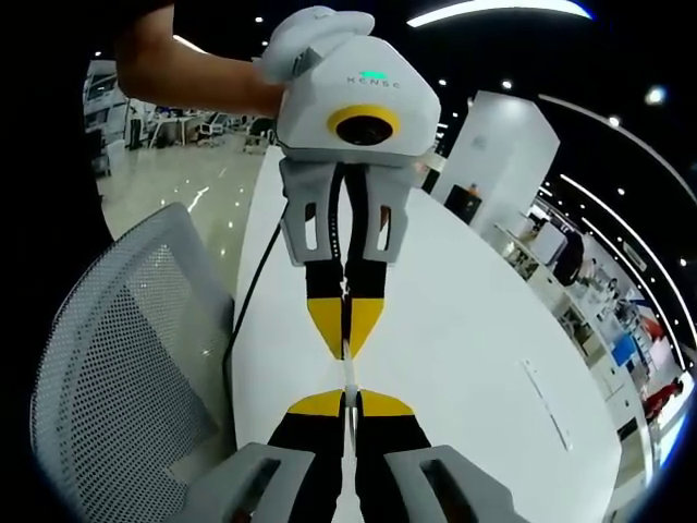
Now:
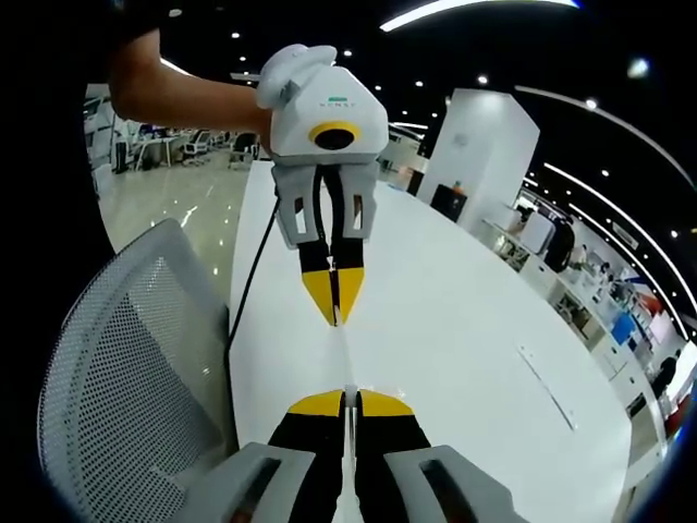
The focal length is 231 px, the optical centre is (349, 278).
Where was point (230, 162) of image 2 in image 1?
[245, 145]
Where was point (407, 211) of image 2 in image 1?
[422, 210]
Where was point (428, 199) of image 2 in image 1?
[442, 199]
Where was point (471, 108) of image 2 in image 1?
[492, 111]
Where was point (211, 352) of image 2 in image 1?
[213, 344]
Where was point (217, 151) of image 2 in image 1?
[233, 134]
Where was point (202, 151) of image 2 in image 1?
[217, 133]
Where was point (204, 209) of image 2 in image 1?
[215, 191]
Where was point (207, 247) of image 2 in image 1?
[215, 229]
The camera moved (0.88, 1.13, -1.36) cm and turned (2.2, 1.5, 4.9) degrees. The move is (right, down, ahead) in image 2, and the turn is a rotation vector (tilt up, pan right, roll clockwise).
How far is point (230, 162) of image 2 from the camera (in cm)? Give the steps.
Same point in image 1: (245, 145)
Lens distortion: too large to triangulate
Depth by eye ~ 424.5 cm
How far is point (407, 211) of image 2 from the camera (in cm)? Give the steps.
Same point in image 1: (422, 210)
Lens distortion: small
With the camera's turn undone = (422, 210) rotated by (-2.2, -1.5, -4.9) degrees = (409, 214)
Disparity in y = 214 - 211 = 3 px, too small to triangulate
Depth by eye ~ 114.2 cm
